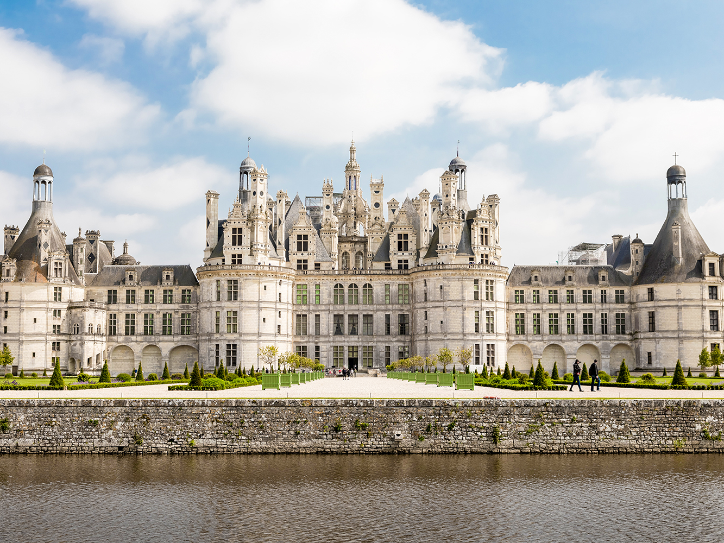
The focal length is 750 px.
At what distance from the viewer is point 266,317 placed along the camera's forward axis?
248 ft

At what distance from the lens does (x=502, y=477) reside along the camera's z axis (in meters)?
30.6

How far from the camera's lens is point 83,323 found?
253ft

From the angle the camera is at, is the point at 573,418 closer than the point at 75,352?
Yes

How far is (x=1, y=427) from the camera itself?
36067 millimetres

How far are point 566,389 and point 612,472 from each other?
15059 millimetres

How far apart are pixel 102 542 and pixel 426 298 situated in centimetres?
5649

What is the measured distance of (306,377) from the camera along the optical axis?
6030 centimetres

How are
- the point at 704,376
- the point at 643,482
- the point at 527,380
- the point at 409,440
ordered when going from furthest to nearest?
the point at 704,376, the point at 527,380, the point at 409,440, the point at 643,482

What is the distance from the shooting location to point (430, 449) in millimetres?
35473

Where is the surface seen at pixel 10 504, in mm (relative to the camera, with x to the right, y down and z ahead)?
(-12468, 8265, 26416)

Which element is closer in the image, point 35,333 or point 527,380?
point 527,380

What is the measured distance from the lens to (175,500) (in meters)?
27.1

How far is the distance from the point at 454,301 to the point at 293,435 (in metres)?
41.4

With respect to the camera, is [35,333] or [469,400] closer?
[469,400]

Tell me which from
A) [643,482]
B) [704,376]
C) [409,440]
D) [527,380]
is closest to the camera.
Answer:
[643,482]

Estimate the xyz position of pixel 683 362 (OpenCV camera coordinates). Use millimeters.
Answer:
(31954, 9049, 74842)

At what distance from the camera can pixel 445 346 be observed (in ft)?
244

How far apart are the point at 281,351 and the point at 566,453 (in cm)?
4453

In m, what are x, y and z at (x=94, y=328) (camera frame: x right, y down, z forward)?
(-28.15, 5.98, 78.64)

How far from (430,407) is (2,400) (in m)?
21.0

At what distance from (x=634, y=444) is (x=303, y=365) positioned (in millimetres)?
37217

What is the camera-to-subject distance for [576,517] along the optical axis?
25249 millimetres
